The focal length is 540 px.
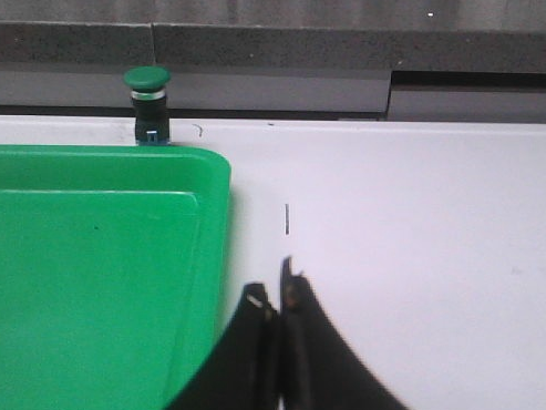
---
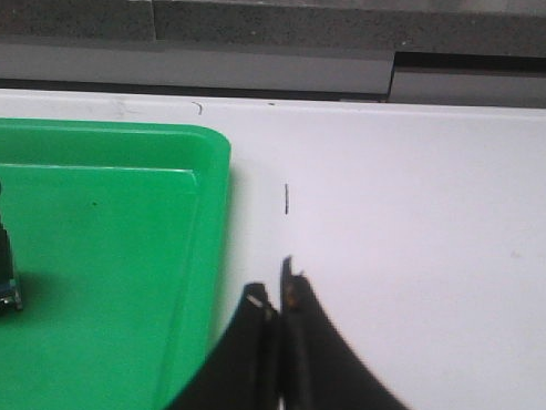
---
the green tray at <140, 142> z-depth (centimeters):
41.3
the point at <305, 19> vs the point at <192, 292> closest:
point at <192, 292>
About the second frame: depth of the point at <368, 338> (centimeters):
30.3
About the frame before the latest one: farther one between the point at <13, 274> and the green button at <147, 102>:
green button at <147, 102>
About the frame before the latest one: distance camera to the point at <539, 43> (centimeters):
49.0
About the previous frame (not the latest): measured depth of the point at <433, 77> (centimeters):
52.8
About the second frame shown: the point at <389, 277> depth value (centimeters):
34.1
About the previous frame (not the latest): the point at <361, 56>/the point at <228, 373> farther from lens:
point at <361, 56>
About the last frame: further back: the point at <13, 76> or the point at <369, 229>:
point at <13, 76>
